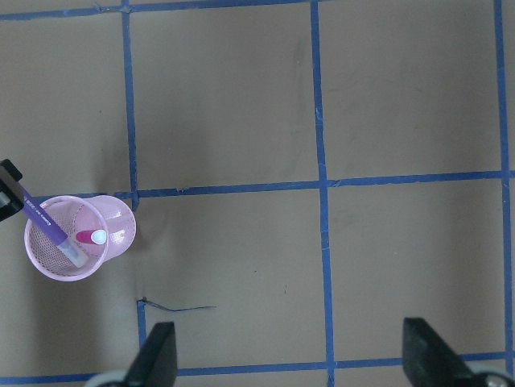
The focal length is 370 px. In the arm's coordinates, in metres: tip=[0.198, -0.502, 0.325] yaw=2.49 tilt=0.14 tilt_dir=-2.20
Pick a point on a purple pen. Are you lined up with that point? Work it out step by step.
Purple pen: pixel (35, 211)
Where the gripper would land: (270, 245)
Error right in the image ≈ -0.228 m
Error up in the image ≈ 0.053 m
Image right, in the arm's axes = (cos(yaw), sin(yaw)) = (cos(2.49), sin(2.49)) = (-0.795, 0.606)
Image up, in the arm's axes = (-sin(yaw), cos(yaw)) = (-0.606, -0.795)
Move = error right × image right + error up × image up = -0.228 × (-0.795, 0.606) + 0.053 × (-0.606, -0.795) = (0.149, -0.180) m
New position = tip + move = (0.198, -0.502) + (0.149, -0.180) = (0.347, -0.682) m
Length of the move = √(0.149² + (-0.180)²) = 0.234 m
Lined up (within 0.02 m)? 0.234 ≥ 0.02, so no
